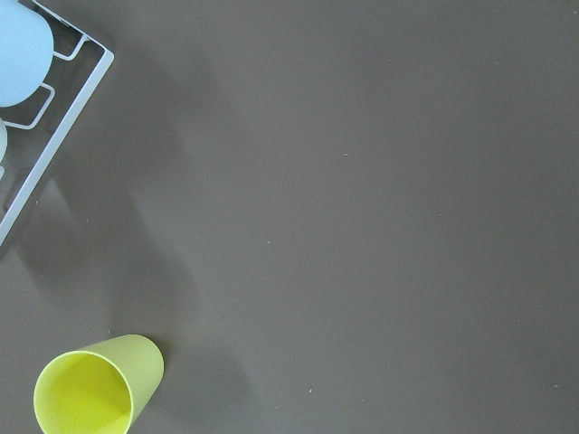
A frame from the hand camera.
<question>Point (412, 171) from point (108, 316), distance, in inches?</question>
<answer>Around 11.6 in.</answer>
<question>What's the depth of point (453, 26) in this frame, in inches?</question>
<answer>It's 13.7 in away.</answer>
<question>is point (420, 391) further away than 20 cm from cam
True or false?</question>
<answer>True</answer>
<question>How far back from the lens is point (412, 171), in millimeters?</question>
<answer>352 mm from the camera.</answer>
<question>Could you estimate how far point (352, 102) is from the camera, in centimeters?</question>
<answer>The camera is 35.7 cm from point (352, 102).</answer>
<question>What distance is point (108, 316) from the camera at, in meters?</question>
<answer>Looks like 0.377 m.</answer>
